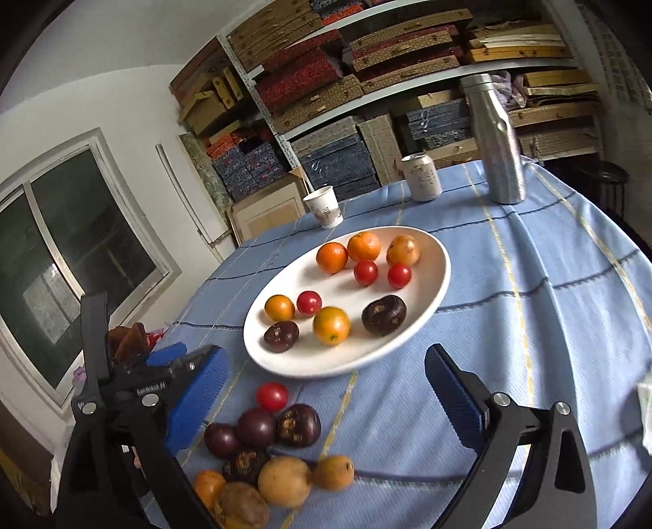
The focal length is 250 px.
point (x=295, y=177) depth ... 53.2 inches
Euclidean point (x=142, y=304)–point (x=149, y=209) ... 22.3 inches
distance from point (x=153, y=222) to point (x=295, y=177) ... 35.6 inches
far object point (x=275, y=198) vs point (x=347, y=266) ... point (x=275, y=198)
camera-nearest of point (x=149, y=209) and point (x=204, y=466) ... point (x=204, y=466)
